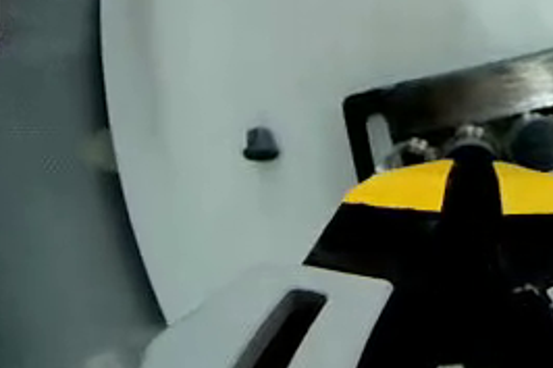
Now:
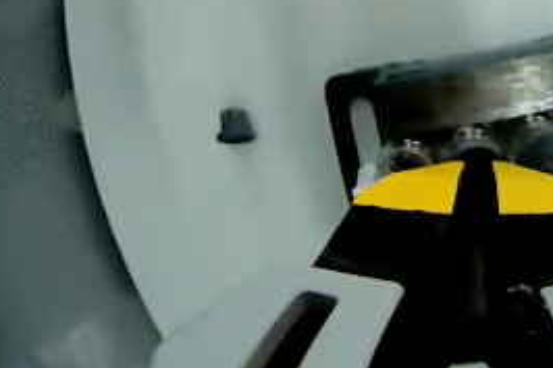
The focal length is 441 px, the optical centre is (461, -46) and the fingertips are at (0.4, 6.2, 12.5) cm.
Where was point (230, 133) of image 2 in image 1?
[256, 150]
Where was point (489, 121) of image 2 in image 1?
[487, 119]
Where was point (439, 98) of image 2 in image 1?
[441, 100]
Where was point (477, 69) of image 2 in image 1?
[475, 72]
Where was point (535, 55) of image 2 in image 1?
[530, 58]
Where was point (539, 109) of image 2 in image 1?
[535, 106]
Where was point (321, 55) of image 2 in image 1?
[335, 75]
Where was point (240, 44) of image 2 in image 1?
[263, 68]
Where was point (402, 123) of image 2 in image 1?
[409, 126]
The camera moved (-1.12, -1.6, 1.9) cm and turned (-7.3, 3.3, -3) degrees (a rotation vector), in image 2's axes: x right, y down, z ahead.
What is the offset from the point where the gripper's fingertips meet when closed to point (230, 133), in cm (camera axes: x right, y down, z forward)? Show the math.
In image 1: (256, 150)
Lens distortion: large, but it has little effect on this depth
With the camera's turn undone = (256, 150) rotated by (7.3, -3.3, 3) degrees = (226, 79)
Parallax in y = 79 - 133 = -54 px
Pixels from centre = 79 - (-46) = 125 px
Depth = (focal length · move down - pixels from centre · move ahead) / parallax = (441 · (-1.6) - 125 · 1.9) / (-54) = (-705.6 - 237.5) / (-54) = -943.1 / (-54) = 17.5 cm
Right of the camera ≈ -10.9 cm
Down from the camera ≈ 8.4 cm
Offset = (right, down, depth) - fingertips = (-10.9, 8.4, 17.5) - (0.4, 6.2, 12.5) = (-11.3, 2.2, 5.0) cm
Between the fingers? no
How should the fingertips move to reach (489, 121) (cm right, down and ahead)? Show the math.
In image 1: (487, 119)
Lens distortion: small
With the camera's turn undone = (487, 119) rotated by (7.3, -3.3, 3) degrees = (454, 58)
Parallax in y = 58 - 121 = -63 px
Pixels from centre = 58 - (-46) = 104 px
Depth = (focal length · move down - pixels from centre · move ahead) / parallax = (441 · (-1.6) - 104 · 1.9) / (-63) = (-705.6 - 197.6) / (-63) = -903.2 / (-63) = 14.3 cm
Right of the camera ≈ 0.9 cm
Down from the camera ≈ 5.7 cm
Offset = (right, down, depth) - fingertips = (0.9, 5.7, 14.3) - (0.4, 6.2, 12.5) = (0.5, -0.5, 1.8) cm
Between the fingers? no
